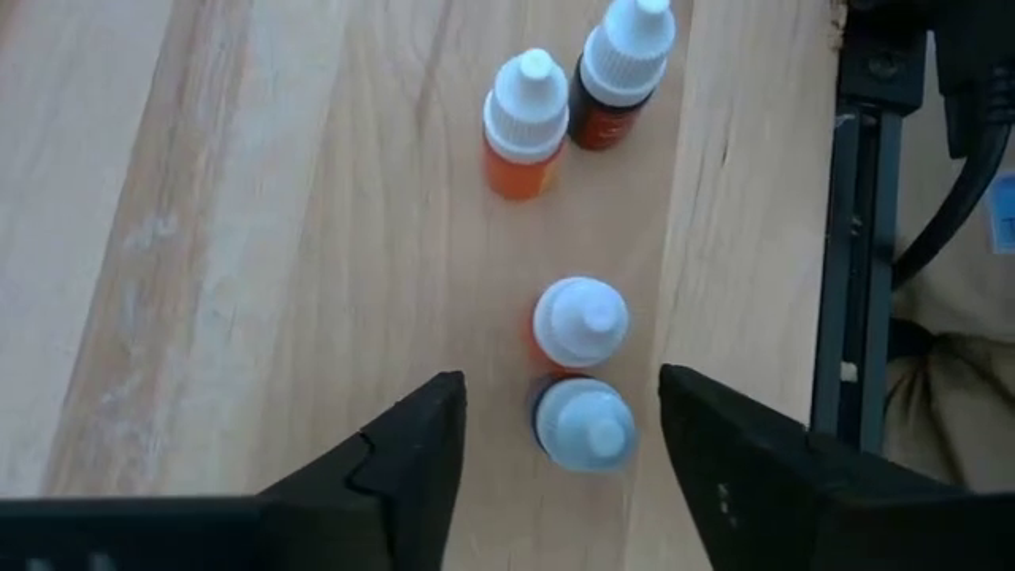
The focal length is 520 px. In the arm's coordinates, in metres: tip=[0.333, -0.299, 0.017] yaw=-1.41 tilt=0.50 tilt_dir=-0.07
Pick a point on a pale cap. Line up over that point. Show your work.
Pale cap: pixel (586, 427)
Spot straight below the gripper: (559, 380)
Gap right in the image ≈ -0.002 m
Gap up in the image ≈ -0.007 m
Image right, in the arm's axes = (cos(yaw), sin(yaw)) = (cos(-1.41), sin(-1.41)) = (0.160, -0.987)
Image up, in the arm's axes = (-sin(yaw), cos(yaw)) = (0.987, 0.160)
Move = gap right × image right + gap up × image up = -0.002 × (0.160, -0.987) + (-0.007) × (0.987, 0.160) = (-0.007, 0.001) m
Target = tip + move = (0.333, -0.299) + (-0.007, 0.001) = (0.326, -0.298) m
Distance to move = √((-0.007)² + 0.001²) = 0.007 m
Already lined up (within 0.02 m)? 0.007 < 0.02, so yes
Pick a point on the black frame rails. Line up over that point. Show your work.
Black frame rails: pixel (858, 238)
Spot straight below the gripper: (559, 380)
Gap right in the image ≈ 0.088 m
Gap up in the image ≈ 0.037 m
Image right, in the arm's axes = (cos(yaw), sin(yaw)) = (cos(-1.41), sin(-1.41)) = (0.160, -0.987)
Image up, in the arm's axes = (-sin(yaw), cos(yaw)) = (0.987, 0.160)
Move = gap right × image right + gap up × image up = 0.088 × (0.160, -0.987) + 0.037 × (0.987, 0.160) = (0.051, -0.081) m
Target = tip + move = (0.333, -0.299) + (0.051, -0.081) = (0.384, -0.380) m
Distance to move = √(0.051² + (-0.081)²) = 0.096 m
Already lined up (within 0.02 m)? 0.096 ≥ 0.02, so no
